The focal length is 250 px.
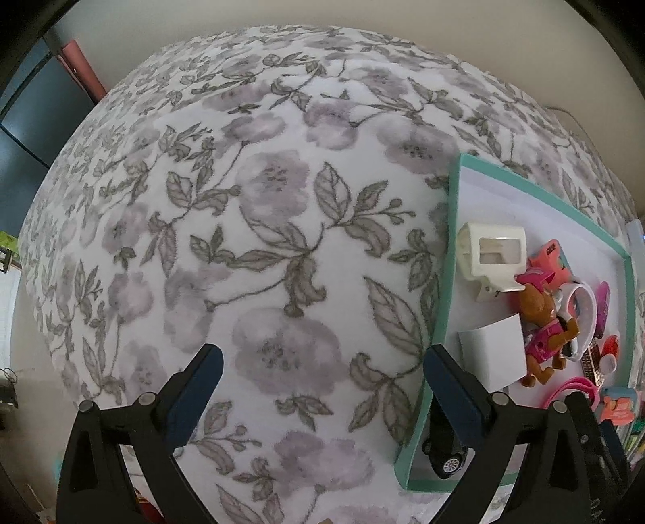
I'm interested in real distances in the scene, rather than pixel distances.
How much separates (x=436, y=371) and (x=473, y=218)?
5.11 inches

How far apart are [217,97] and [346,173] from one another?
18.4 cm

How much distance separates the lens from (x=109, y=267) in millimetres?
179

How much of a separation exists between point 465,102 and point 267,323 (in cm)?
31.4

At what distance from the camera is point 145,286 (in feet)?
0.560

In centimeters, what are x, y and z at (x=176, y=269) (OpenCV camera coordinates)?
(-11.5, -0.6, 17.2)

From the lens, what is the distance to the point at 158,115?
0.236 metres

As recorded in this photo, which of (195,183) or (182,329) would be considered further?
(195,183)

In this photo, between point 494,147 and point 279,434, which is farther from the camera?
point 494,147

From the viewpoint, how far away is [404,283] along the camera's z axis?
15.8cm

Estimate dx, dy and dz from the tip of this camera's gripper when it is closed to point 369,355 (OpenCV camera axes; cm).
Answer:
(3.1, 1.4, 1.8)

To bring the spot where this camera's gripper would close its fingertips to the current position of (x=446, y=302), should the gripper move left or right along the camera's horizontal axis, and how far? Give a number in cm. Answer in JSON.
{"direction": "right", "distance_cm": 7.1}

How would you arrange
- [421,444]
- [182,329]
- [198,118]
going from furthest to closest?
[198,118]
[182,329]
[421,444]

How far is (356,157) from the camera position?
185 millimetres

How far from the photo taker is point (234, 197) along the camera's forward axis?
184 mm

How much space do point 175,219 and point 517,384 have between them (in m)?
0.306

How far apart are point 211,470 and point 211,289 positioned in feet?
0.466

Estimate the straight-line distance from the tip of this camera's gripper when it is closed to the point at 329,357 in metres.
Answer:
0.026

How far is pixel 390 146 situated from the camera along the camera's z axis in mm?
186

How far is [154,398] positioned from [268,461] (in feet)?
0.369

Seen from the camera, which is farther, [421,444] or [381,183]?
[381,183]

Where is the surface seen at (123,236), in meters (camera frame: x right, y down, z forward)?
(-0.196, -0.041, 0.186)

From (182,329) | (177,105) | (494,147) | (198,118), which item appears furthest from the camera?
(177,105)

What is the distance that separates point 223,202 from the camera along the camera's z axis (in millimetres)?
184

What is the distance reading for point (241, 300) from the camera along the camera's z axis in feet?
0.534

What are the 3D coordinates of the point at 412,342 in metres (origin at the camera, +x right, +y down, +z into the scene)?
(0.059, 0.042, 0.148)

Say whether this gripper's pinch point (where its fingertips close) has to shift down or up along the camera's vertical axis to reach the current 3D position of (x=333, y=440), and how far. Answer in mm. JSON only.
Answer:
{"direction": "down", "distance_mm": 71}
